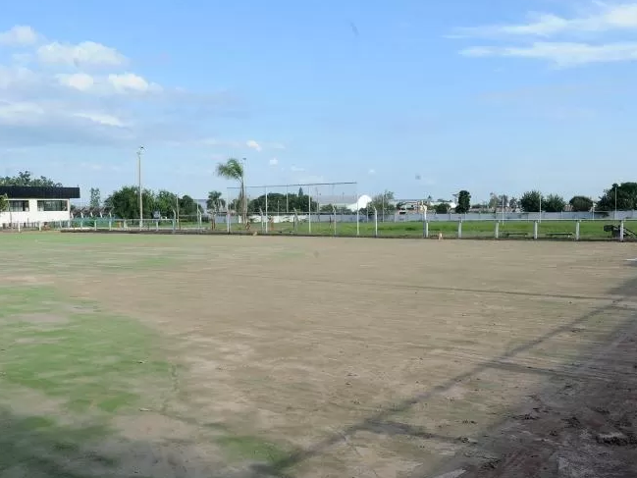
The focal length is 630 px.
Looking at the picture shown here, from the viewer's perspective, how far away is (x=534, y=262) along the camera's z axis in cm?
2037

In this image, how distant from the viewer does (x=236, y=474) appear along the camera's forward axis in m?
4.11

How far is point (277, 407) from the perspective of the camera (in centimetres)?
554

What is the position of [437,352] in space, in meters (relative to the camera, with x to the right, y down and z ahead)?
(1.44, 1.39, 7.73)

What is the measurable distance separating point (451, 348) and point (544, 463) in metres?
3.57

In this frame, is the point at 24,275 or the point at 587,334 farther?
the point at 24,275

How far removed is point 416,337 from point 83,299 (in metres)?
6.89

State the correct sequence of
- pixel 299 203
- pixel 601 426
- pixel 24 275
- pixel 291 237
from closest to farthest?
pixel 601 426 < pixel 24 275 < pixel 291 237 < pixel 299 203

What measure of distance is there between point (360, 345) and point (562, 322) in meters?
3.54

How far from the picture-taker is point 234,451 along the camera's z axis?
14.8ft

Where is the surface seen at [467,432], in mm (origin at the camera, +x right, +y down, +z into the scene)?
(1167, 1522, 4983)

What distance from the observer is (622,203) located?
8324cm

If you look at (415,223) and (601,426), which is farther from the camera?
(415,223)

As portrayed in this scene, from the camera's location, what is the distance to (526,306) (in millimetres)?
11310

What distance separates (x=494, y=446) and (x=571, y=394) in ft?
5.61

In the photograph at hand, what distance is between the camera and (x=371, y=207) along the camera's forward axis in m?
57.3

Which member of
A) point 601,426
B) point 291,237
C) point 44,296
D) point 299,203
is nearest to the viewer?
point 601,426

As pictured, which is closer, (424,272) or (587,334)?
(587,334)

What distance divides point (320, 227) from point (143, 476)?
42.3 meters

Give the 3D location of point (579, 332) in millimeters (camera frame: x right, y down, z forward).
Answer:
(3625, 1309, 9023)

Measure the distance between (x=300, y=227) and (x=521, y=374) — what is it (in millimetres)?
41832

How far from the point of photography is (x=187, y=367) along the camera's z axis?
694 cm

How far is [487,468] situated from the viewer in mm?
4281
